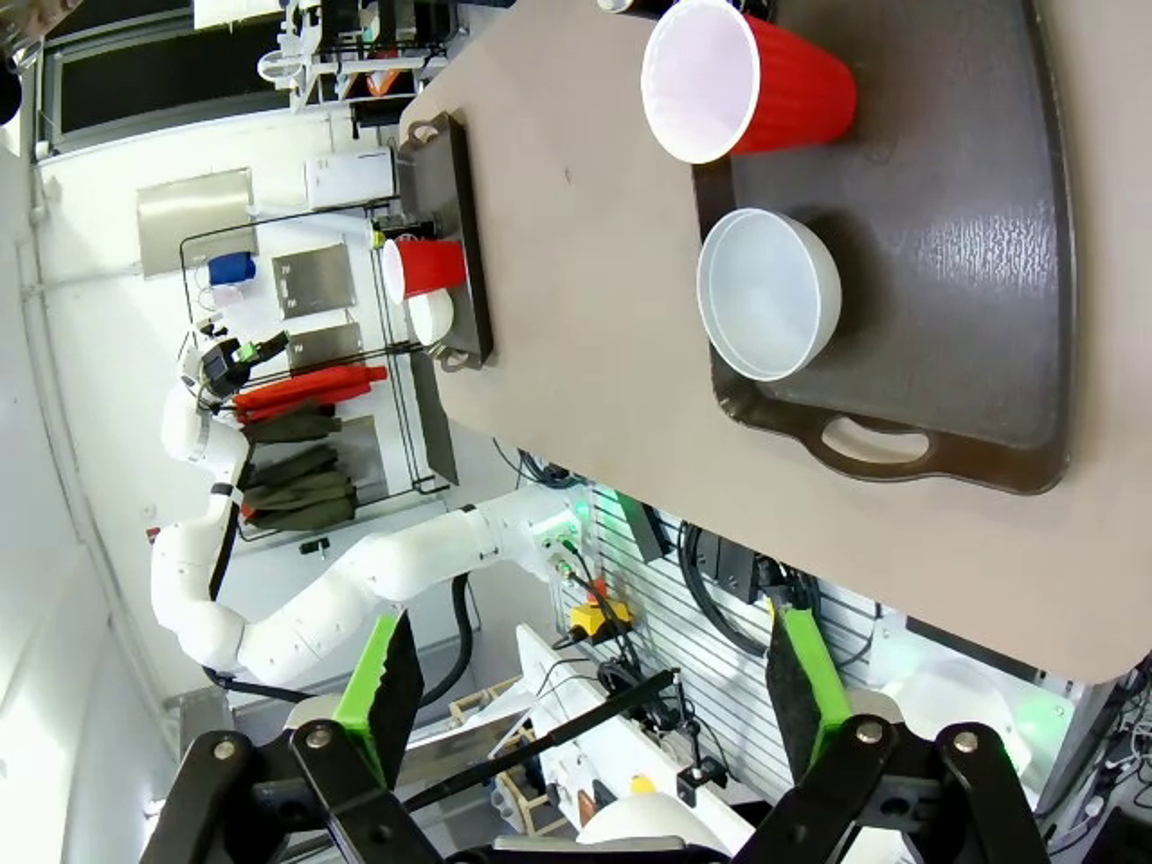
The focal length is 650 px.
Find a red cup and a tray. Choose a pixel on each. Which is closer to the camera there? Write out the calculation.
Red cup: pixel (418, 265), depth ~ 90.2 cm
Tray: pixel (938, 207), depth ~ 32.2 cm
Depths: 32.2 < 90.2
Answer: tray
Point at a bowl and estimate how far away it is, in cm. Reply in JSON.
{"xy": [765, 274], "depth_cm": 45.0}
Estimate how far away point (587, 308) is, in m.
0.70
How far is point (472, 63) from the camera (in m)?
0.78
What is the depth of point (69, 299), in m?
3.19
